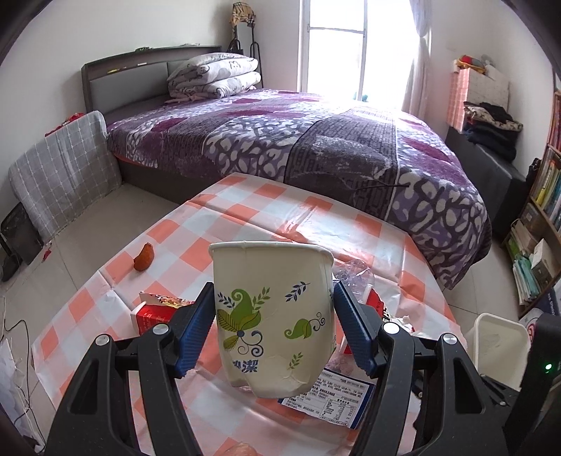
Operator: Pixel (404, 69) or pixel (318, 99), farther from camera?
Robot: Pixel (404, 69).
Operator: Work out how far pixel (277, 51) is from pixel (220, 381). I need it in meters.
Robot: 2.88 m.
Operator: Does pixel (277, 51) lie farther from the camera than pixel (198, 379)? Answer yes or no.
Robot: Yes.
